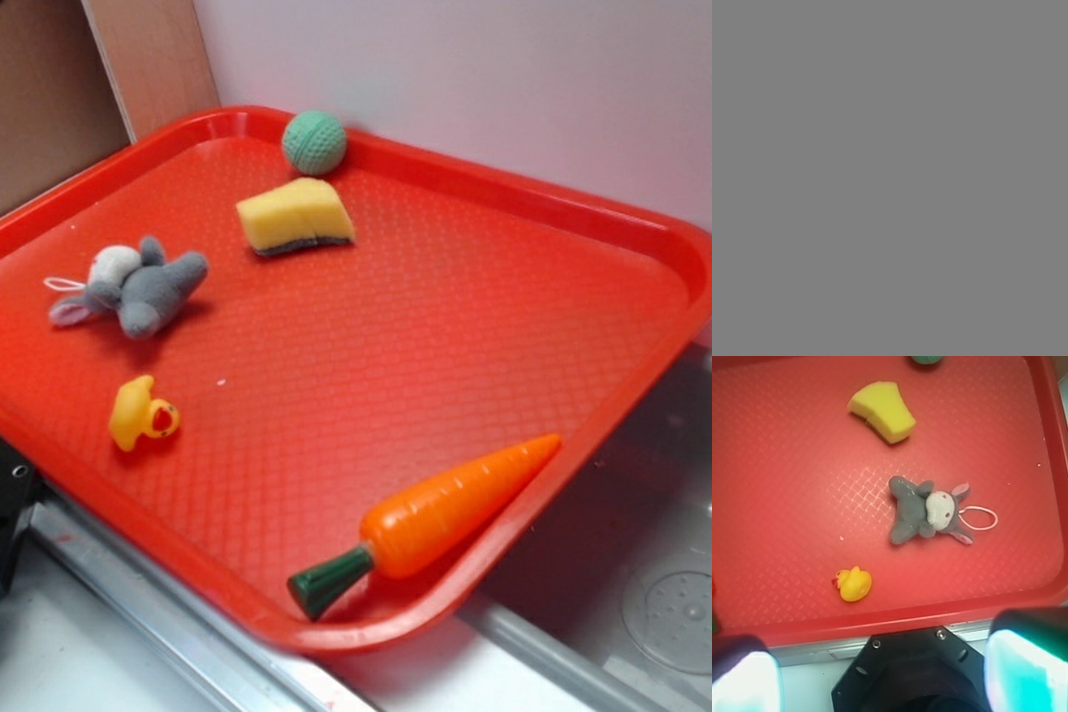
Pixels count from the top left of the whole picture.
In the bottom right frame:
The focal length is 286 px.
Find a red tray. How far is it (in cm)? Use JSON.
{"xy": [1059, 469], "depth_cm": 27.7}
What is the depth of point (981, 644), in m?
0.27
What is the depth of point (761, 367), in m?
0.28
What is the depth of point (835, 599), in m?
0.27
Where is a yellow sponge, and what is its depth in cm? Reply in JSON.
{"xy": [881, 411], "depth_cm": 25.4}
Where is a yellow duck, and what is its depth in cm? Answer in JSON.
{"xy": [853, 583], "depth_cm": 25.1}
